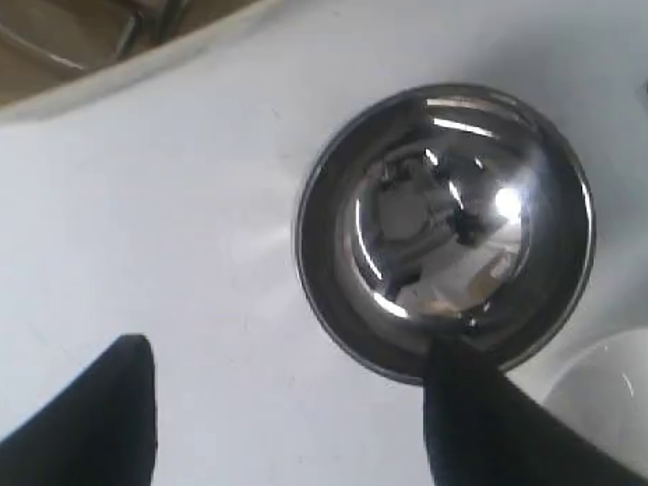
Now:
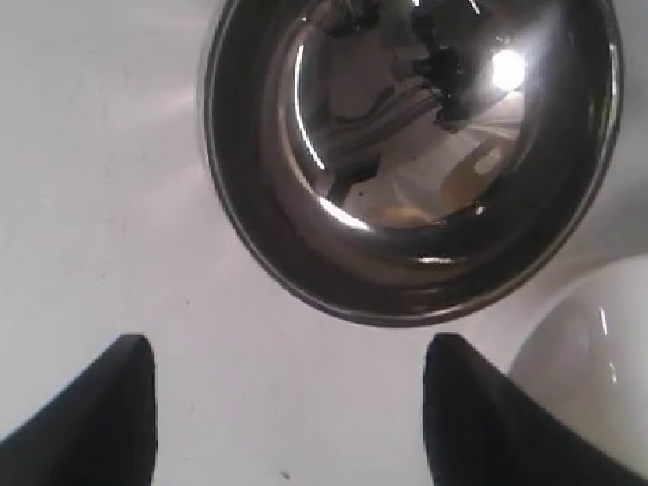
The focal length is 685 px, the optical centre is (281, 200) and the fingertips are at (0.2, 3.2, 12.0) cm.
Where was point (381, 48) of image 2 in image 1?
[415, 193]
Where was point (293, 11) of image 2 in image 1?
[354, 174]
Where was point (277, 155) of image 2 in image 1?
[347, 270]
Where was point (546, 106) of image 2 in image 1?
[538, 227]
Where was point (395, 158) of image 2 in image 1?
[432, 268]
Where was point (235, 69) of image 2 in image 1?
[315, 216]
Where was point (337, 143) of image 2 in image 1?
[389, 259]
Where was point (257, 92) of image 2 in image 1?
[331, 229]
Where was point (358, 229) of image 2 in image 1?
[408, 318]
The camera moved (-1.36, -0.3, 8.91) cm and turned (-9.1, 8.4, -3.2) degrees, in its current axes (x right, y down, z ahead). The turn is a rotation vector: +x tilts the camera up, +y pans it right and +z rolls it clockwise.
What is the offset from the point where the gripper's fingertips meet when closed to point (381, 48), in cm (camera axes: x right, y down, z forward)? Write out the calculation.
In image 1: (415, 193)
Lens distortion: small
Without the rotation = (415, 193) rotated by (9.1, -8.4, 3.2) degrees = (317, 89)
Shift in x = 317 - 381 = -64 px
Pixels from centre = 317 - 281 = 36 px
Depth = (focal length * move right - pixels from centre * move ahead) / shift = (685 * (-1.36) - 36 * 8.91) / (-64) = (-931.6 - 320.76) / (-64) = -1252.36 / (-64) = 19.6 cm
Right of the camera = (x - centre x) * depth / focal length = (381 - 281) * 19.6 / 685 = 2.9 cm
Down from the camera = (y - centre y) * depth / focal length = (48 - 200) * 19.6 / 685 = -4.3 cm
From the fingertips = (right, down, depth) - fingertips = (2.9, -4.3, 19.6) - (0.2, 3.2, 12.0) = (2.7, -7.5, 7.6) cm
Between the fingers? no
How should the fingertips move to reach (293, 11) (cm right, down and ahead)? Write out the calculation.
In image 1: (354, 174)
Lens distortion: small
Without the rotation = (354, 174) rotated by (9.1, -8.4, 3.2) degrees = (258, 65)
Shift in y = 65 - 11 = 54 px
Pixels from centre = 65 - 200 = -135 px
Depth = (focal length * move down - pixels from centre * move ahead) / shift = (685 * (-0.3) - (-135) * 8.91) / 54 = (-205.5 - (-1202.85)) / 54 = 997.35 / 54 = 18.5 cm
Right of the camera = (x - centre x) * depth / focal length = (293 - 281) * 18.5 / 685 = 0.3 cm
Down from the camera = (y - centre y) * depth / focal length = (11 - 200) * 18.5 / 685 = -5.1 cm
From the fingertips = (right, down, depth) - fingertips = (0.3, -5.1, 18.5) - (0.2, 3.2, 12.0) = (0.1, -8.3, 6.5) cm
Between the fingers? no
